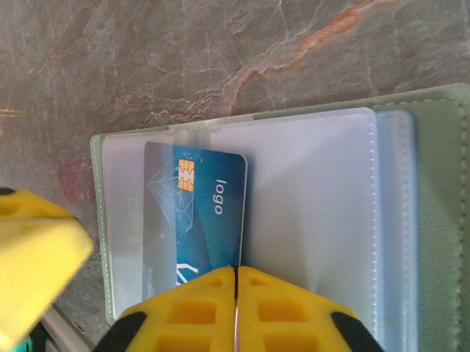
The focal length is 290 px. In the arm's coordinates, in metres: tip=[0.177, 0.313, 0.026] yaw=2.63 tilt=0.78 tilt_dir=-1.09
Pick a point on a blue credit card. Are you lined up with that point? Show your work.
Blue credit card: pixel (209, 213)
Where the gripper would land if it went straight down: (259, 270)
Error right in the picture ~ -0.013 m
Error up in the picture ~ 0.020 m
Picture right, in the arm's axes = (cos(yaw), sin(yaw)) = (cos(2.63), sin(2.63)) = (-0.872, 0.490)
Picture up, in the arm's axes = (-sin(yaw), cos(yaw)) = (-0.490, -0.872)
Move = error right * picture right + error up * picture up = -0.013 * (-0.872, 0.490) + 0.020 * (-0.490, -0.872) = (0.002, -0.024) m
Goal = tip + move = (0.177, 0.313) + (0.002, -0.024) = (0.179, 0.289) m
Length of the move = sqrt(0.002**2 + (-0.024)**2) = 0.024 m
Lined up (within 0.02 m)? 0.024 >= 0.02, so no
